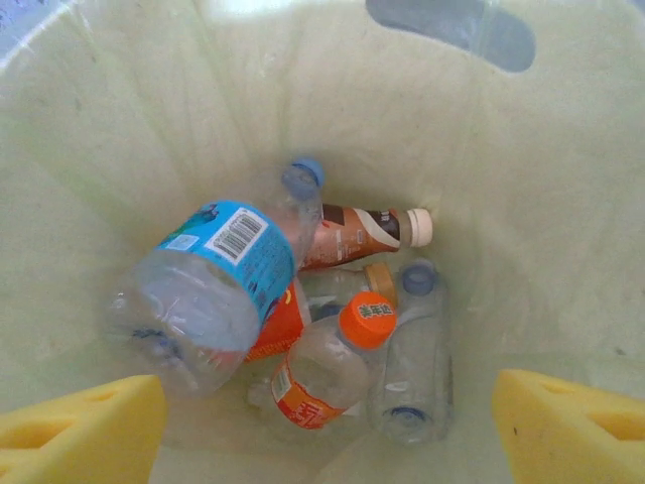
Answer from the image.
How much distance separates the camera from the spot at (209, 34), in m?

I'd estimate 0.198 m.

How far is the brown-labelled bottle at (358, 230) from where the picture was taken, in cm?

The brown-labelled bottle at (358, 230) sits about 31.7 cm away.

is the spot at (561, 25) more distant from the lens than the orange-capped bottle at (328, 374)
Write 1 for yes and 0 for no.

0

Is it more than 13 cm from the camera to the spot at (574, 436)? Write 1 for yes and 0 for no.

0

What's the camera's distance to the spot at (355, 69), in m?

Maybe 0.236 m.

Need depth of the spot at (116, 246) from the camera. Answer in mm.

About 223 mm from the camera.

